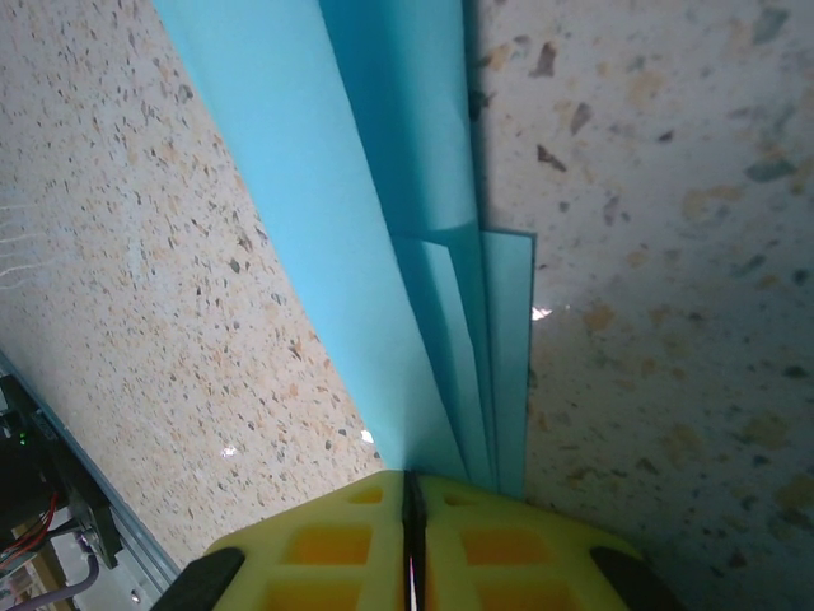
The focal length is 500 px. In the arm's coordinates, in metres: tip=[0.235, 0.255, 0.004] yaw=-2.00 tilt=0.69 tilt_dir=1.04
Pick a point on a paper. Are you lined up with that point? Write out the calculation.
Paper: at (258, 56)
Where the gripper would land if lowered vertically: (419, 492)
Offset right in the picture ≈ -0.023 m
Offset up in the picture ≈ 0.074 m
Picture right, in the arm's axes = (cos(yaw), sin(yaw)) = (cos(-2.00), sin(-2.00)) = (-0.416, -0.909)
Picture up, in the arm's axes = (-sin(yaw), cos(yaw)) = (0.909, -0.416)
Move = offset right × picture right + offset up × picture up = -0.023 × (-0.416, -0.909) + 0.074 × (0.909, -0.416) = (0.077, -0.010) m
Goal = tip + move = (0.235, 0.255) + (0.077, -0.010) = (0.312, 0.245) m
Length of the move = √(0.077² + (-0.010)²) = 0.078 m
Lined up (within 0.02 m)? 0.078 ≥ 0.02, so no
